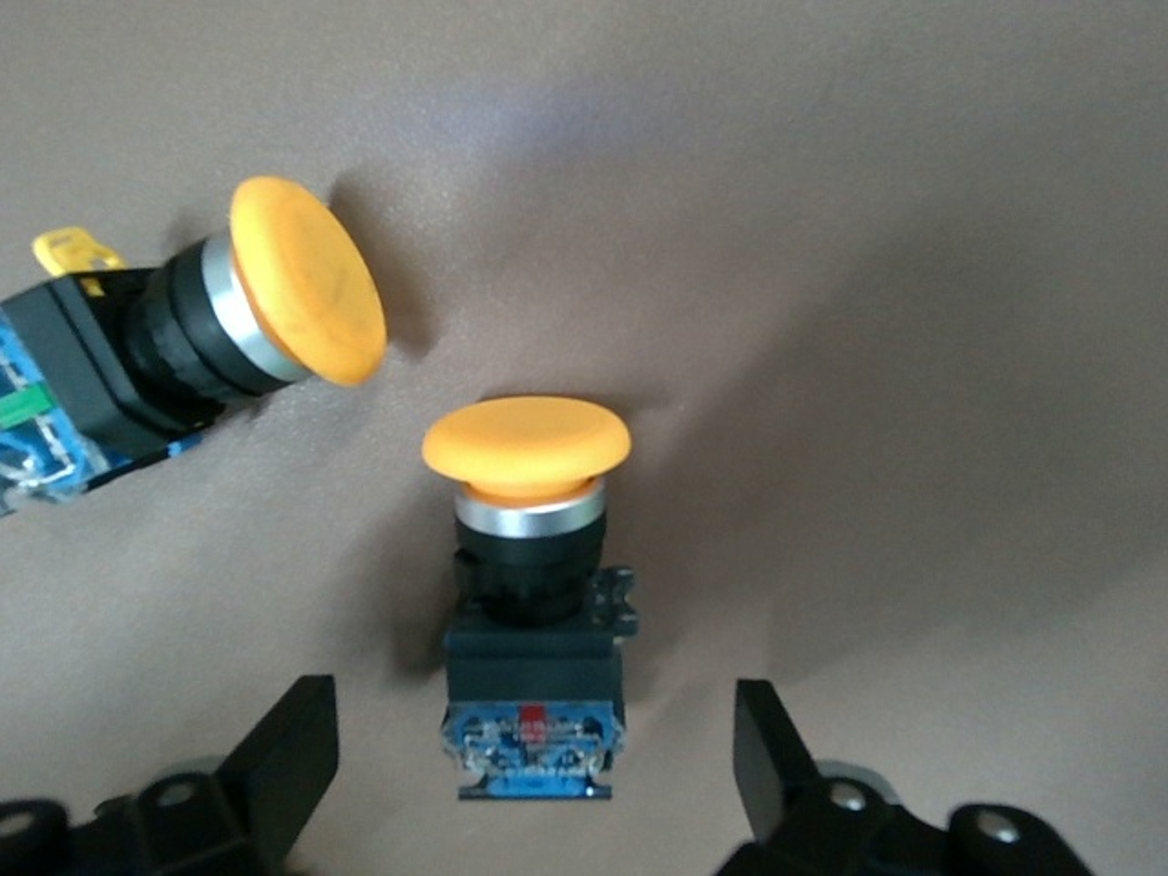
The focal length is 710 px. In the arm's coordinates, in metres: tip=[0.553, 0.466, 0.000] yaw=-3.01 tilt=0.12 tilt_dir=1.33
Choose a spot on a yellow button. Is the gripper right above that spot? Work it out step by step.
Yellow button: pixel (305, 278)
Spot straight below the gripper: (542, 697)
Error right in the picture: about -0.034 m
Error up in the picture: about 0.095 m
Picture right, in the arm's axes = (cos(yaw), sin(yaw)) = (cos(-3.01), sin(-3.01)) = (-0.991, -0.131)
Picture up, in the arm's axes = (-sin(yaw), cos(yaw)) = (0.131, -0.991)
Move = error right * picture right + error up * picture up = -0.034 * (-0.991, -0.131) + 0.095 * (0.131, -0.991) = (0.046, -0.090) m
Goal = tip + move = (0.553, 0.466) + (0.046, -0.090) = (0.599, 0.376) m
Length of the move = sqrt(0.046^2 + (-0.090)^2) = 0.101 m
Lined up (within 0.02 m)? 0.101 >= 0.02, so no
